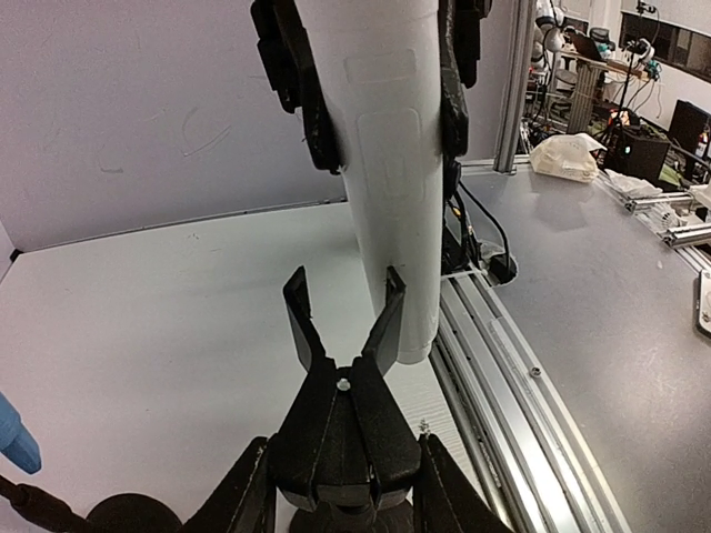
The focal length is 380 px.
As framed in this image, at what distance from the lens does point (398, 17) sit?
2.84 inches

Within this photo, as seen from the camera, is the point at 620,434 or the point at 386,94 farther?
the point at 620,434

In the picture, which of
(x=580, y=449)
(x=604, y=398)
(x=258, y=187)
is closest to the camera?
(x=580, y=449)

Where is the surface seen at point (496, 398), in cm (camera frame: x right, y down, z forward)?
(15.1, 13.8, 34.1)

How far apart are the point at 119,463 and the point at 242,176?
495mm

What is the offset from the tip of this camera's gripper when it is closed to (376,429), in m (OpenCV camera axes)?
(0.008, -0.012, -0.007)

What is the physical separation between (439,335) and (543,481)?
0.657 feet

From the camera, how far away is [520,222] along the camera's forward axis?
585mm

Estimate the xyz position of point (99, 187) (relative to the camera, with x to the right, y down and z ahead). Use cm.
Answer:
(-45.2, -13.4, 58.7)

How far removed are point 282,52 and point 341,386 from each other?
0.125 m

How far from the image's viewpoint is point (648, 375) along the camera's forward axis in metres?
0.335

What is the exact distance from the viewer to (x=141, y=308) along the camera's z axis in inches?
18.25

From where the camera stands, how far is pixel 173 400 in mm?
357

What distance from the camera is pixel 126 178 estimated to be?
1.940 ft

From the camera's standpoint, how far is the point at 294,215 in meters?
0.628

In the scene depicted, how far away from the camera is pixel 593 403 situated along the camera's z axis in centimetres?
32.1

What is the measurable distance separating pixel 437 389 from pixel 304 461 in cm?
32.1

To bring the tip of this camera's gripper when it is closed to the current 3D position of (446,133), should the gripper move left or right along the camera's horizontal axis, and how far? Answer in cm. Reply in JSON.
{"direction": "right", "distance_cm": 2.9}

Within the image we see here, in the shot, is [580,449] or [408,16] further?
[580,449]

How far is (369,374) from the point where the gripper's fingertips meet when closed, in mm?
24

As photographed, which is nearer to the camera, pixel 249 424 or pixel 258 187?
pixel 249 424

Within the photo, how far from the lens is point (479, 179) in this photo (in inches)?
27.70

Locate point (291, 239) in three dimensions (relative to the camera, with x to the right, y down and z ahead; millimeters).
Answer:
(-82, -32, 578)

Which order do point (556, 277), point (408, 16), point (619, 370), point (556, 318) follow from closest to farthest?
1. point (408, 16)
2. point (619, 370)
3. point (556, 318)
4. point (556, 277)

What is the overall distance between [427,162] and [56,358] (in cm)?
52.1

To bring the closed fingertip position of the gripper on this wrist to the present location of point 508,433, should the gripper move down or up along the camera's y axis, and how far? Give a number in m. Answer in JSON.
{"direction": "down", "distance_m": 0.112}

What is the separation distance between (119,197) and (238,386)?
458 millimetres
